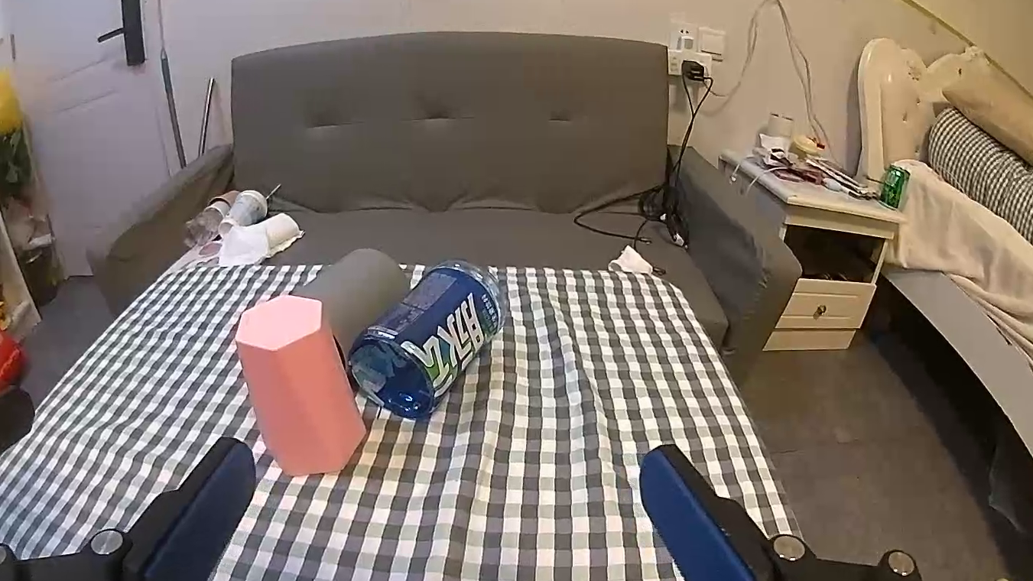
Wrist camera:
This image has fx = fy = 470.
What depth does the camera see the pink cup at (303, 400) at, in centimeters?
Roughly 23.8 cm from the viewpoint.
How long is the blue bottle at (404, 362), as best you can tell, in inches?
Around 4.7 in long.
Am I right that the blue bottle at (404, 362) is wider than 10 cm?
no
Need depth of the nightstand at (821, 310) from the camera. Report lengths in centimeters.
Somewhere near 99.9 cm.
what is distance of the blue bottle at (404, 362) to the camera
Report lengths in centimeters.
27.7 cm from the camera.
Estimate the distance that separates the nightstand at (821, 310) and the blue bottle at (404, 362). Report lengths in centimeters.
They're about 127.0 cm apart.
